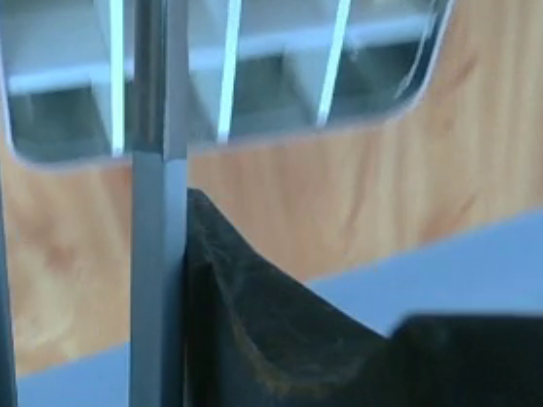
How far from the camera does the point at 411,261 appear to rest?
2.056 feet

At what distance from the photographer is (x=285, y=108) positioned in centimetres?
36.4

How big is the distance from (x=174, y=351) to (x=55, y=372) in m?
0.460

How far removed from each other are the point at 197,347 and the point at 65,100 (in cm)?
24.6

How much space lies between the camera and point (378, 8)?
34.4 cm

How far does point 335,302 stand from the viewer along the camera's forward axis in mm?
599

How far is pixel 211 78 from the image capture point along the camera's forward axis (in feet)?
1.101

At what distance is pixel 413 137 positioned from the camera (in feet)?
1.591

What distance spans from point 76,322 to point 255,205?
0.132 m

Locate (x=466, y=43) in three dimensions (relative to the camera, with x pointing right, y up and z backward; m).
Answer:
(0.097, 0.083, -0.445)

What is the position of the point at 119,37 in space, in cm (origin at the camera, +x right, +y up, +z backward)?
(-5.7, 6.2, -30.3)

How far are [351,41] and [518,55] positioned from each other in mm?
152

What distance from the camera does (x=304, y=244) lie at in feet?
1.722

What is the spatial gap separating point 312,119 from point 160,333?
267 millimetres

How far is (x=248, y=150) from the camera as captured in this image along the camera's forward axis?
0.450m

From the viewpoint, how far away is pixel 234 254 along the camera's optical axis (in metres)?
0.106

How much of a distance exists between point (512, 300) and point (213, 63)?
1.150ft

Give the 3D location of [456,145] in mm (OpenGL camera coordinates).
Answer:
(102, 35, -503)
